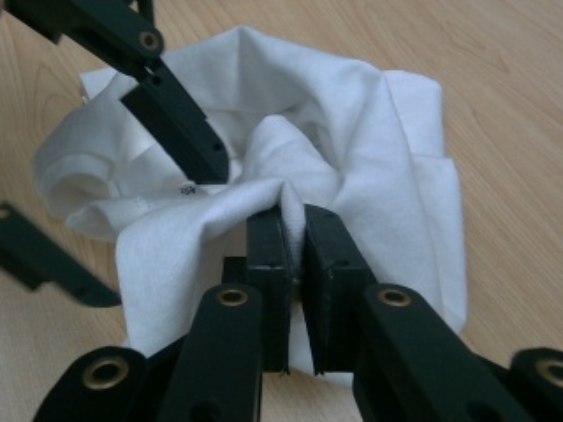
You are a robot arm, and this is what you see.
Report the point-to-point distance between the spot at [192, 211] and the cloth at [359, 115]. About 5.7 cm
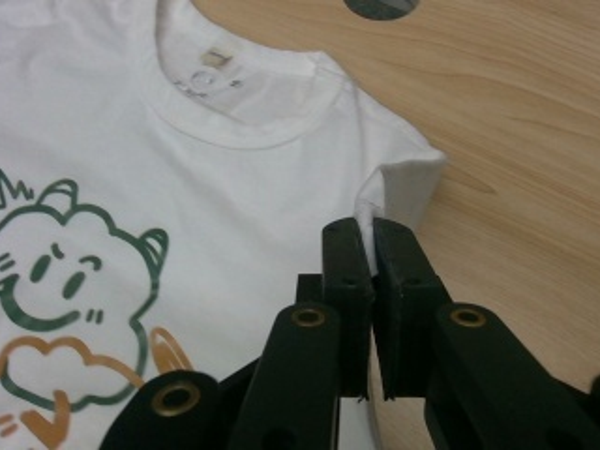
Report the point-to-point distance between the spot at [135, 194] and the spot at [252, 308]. About 8.5 cm
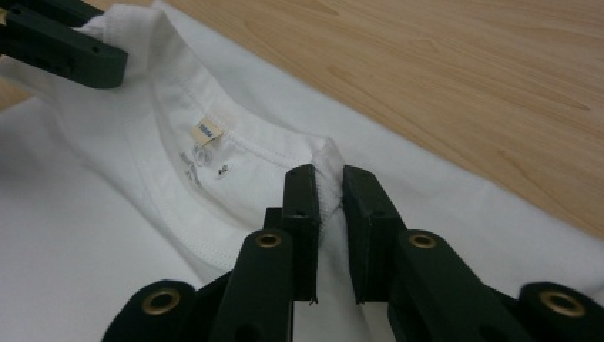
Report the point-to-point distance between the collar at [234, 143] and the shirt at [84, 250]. About 9.7 cm
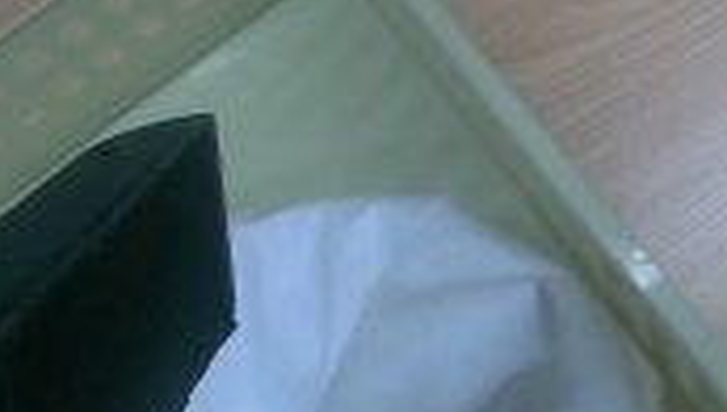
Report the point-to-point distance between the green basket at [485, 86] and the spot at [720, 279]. About 9.9 cm
